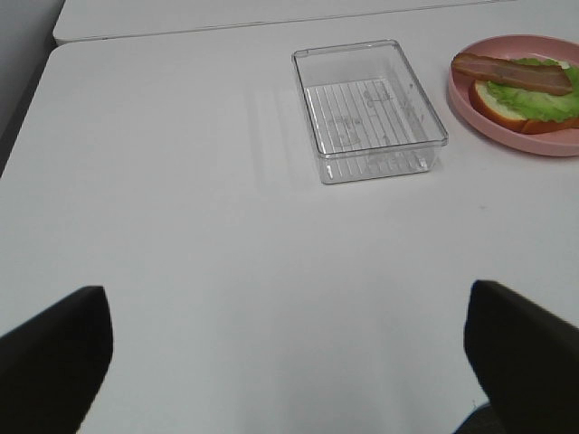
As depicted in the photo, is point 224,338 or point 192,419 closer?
point 192,419

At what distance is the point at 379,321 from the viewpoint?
0.374 m

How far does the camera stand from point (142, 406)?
1.107 feet

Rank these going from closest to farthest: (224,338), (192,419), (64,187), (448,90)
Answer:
(192,419)
(224,338)
(64,187)
(448,90)

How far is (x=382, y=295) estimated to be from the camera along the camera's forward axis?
0.390 meters

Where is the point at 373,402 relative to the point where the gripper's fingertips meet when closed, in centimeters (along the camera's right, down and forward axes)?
(6.3, 12.1, 21.3)

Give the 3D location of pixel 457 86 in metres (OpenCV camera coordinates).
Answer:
(0.209, -0.137, 0.554)

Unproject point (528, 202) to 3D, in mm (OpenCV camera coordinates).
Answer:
(241, 6, 451)

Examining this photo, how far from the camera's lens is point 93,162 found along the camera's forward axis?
50.7 cm

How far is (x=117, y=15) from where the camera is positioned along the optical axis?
28.27 inches

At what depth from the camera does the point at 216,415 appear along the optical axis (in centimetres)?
33.1

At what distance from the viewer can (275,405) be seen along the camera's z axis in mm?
334

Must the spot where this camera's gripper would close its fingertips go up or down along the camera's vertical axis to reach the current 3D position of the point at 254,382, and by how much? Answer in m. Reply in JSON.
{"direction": "down", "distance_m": 0.111}

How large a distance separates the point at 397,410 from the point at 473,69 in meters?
0.402

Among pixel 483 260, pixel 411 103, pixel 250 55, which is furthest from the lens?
pixel 250 55

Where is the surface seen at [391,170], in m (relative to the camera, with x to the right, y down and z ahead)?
(0.110, -0.028, 0.474)

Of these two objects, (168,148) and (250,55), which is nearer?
(168,148)

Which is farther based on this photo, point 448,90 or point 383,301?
point 448,90

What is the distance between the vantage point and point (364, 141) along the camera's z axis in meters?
0.516

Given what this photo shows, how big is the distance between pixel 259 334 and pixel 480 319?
27.9cm

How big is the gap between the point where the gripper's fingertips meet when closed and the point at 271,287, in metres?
0.281

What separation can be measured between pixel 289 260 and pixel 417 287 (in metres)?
0.116

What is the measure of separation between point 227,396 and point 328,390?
77 millimetres

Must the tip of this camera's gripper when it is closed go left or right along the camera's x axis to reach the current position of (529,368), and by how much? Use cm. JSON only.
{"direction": "right", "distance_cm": 5.1}

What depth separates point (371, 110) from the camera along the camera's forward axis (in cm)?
55.1

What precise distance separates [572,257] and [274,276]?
0.888ft

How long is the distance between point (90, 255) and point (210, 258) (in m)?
0.115
